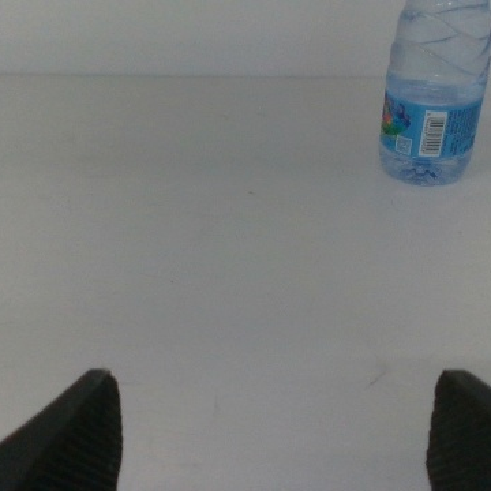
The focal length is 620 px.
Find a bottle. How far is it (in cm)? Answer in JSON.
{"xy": [441, 49], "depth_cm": 38.8}
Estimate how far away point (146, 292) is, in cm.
35.3
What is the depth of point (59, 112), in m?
0.551
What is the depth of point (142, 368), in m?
0.305
